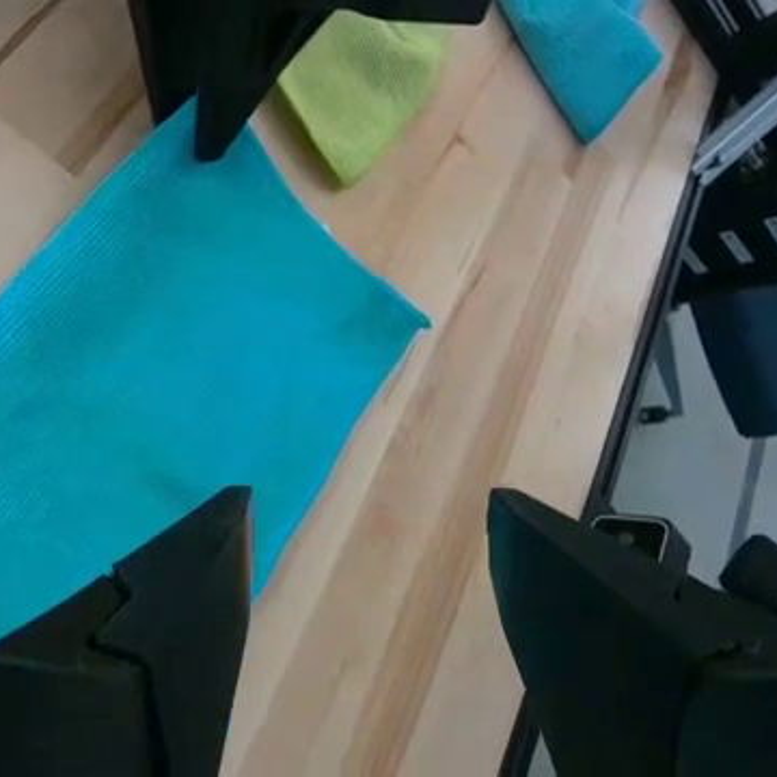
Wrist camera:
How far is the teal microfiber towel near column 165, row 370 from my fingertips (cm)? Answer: 17.7
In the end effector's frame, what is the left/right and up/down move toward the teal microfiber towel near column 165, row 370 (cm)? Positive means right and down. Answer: -6.6, 2.8
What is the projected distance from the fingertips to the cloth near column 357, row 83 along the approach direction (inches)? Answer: 10.6
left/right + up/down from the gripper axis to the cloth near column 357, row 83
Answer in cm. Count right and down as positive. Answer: 1.2, -8.2
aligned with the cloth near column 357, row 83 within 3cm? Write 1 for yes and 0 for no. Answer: 0
